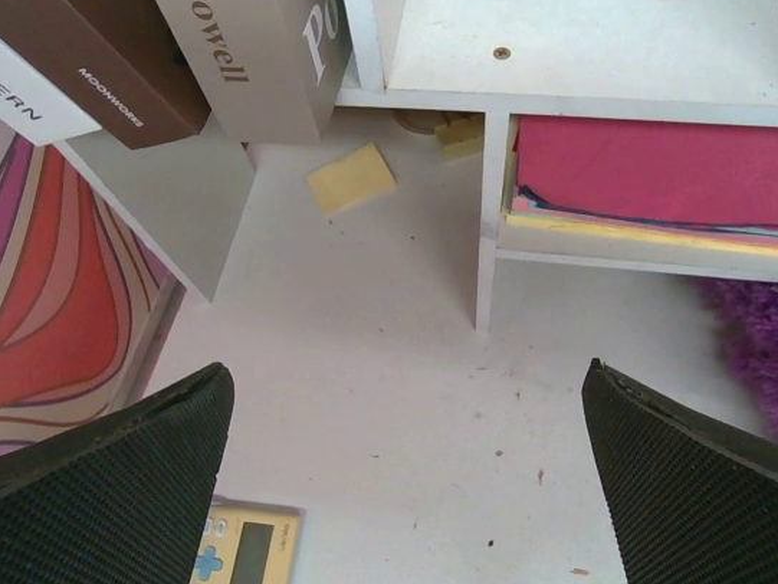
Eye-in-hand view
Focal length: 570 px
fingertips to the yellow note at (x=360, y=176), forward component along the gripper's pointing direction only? 36.0 cm
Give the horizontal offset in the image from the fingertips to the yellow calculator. left by 11.5 cm
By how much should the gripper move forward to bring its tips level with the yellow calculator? 2.5 cm
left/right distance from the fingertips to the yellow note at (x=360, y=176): left by 4.8 cm
